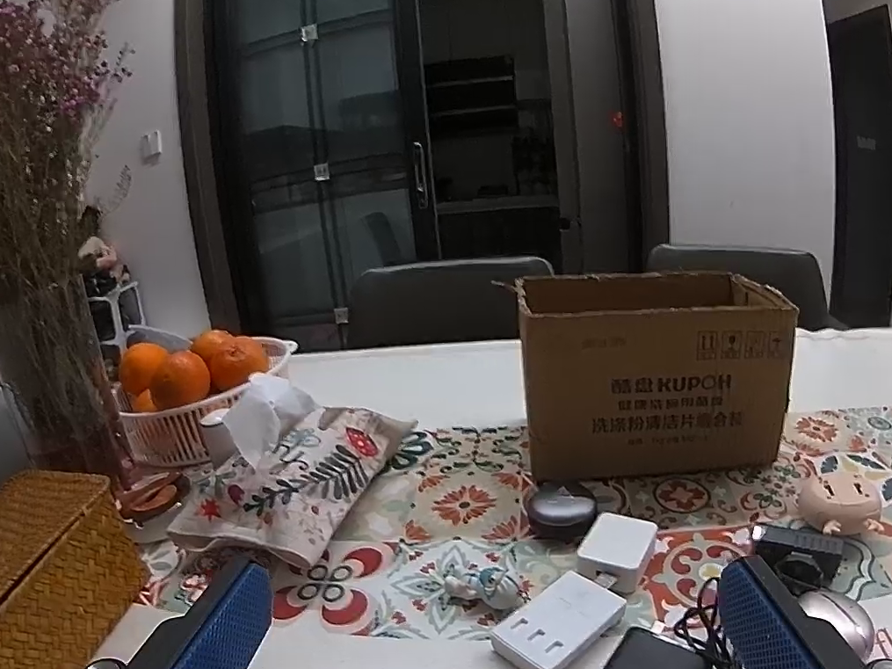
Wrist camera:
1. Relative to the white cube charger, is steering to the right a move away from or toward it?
Toward.
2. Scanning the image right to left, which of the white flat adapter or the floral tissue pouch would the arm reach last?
The floral tissue pouch.
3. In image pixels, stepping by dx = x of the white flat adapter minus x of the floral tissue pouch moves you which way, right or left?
Right.
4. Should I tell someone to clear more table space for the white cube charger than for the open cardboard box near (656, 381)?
No.
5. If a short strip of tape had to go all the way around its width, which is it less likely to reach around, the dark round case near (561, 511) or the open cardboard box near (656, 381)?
The open cardboard box.
